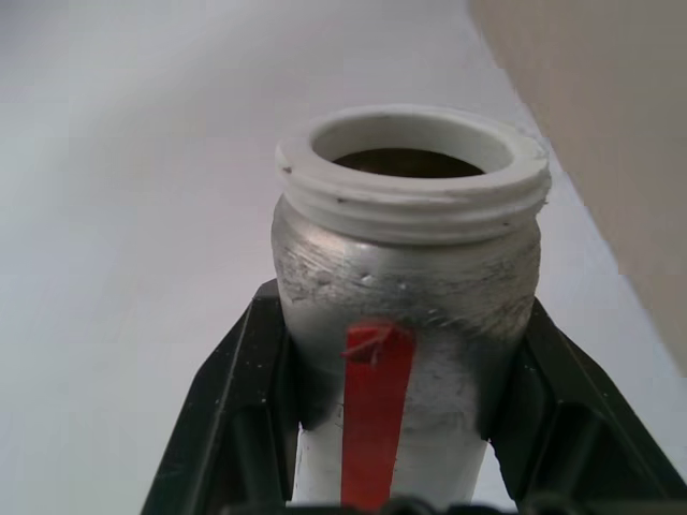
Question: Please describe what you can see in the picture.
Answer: Between my two black gripper fingers is a scuffed, silvery container with an open white rim and a red strip down its front, against a pale surface with a beige area at the right.

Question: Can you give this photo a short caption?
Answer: An open silver container with a red stripe sits between black gripper fingers.

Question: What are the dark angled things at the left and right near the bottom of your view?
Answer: They are the black fingers of my gripper.

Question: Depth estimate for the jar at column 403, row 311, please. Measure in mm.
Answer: 57

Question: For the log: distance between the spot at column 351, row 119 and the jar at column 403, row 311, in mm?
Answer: 33

